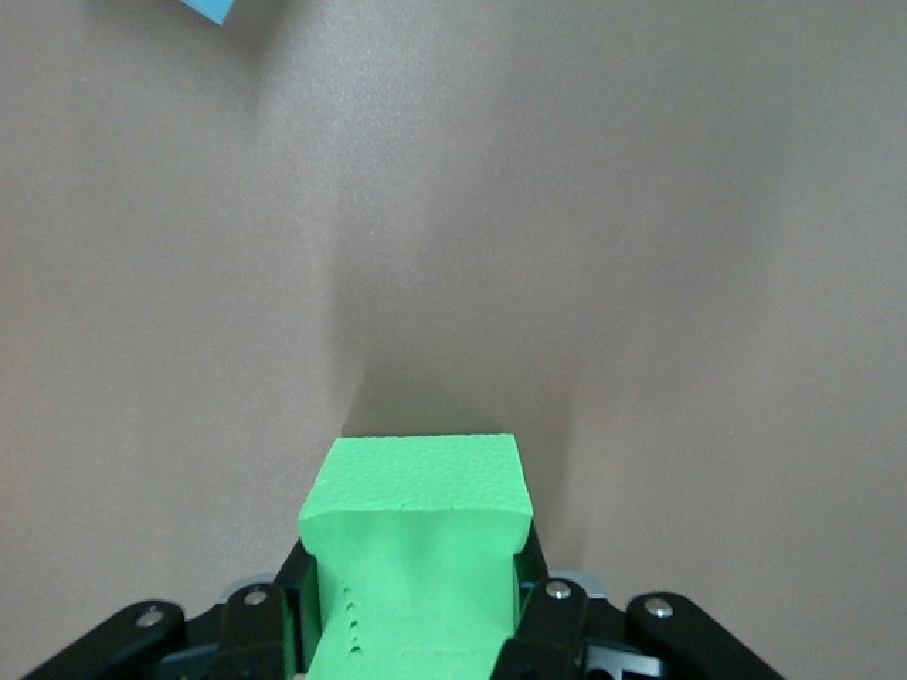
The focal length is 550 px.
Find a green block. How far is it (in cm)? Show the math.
Location: (414, 523)
Opposite edges: (316, 557), (512, 557)
Size in pixels = 512 - 316 = 196 px
Actual size ≈ 4.6 cm
Depth = focal length · actual size / size in pixels = 550 · 4.6 / 196 = 12.9 cm
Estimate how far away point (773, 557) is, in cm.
19.9
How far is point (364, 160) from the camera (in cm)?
17.9
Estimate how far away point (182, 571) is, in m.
0.19
